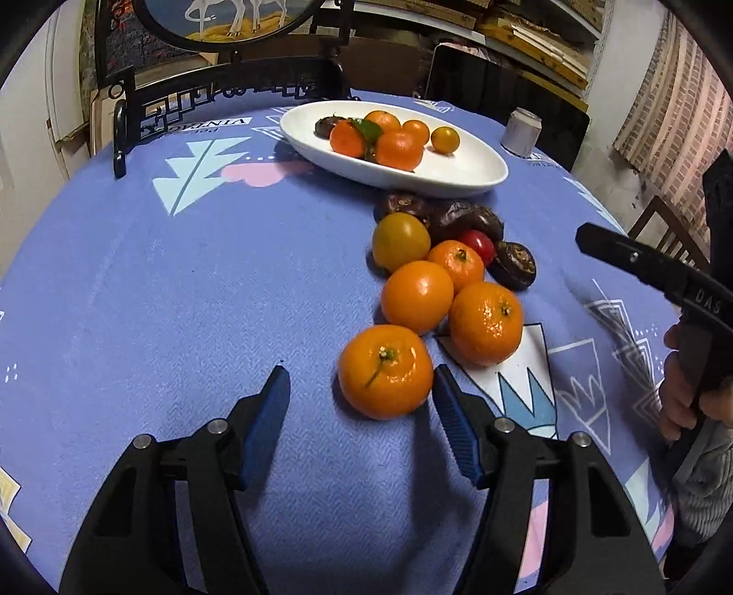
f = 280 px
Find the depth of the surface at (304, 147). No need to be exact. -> 20 cm
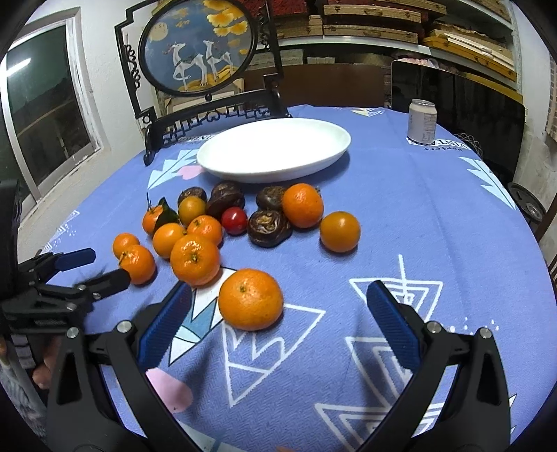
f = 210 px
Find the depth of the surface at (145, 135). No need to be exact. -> 44 cm
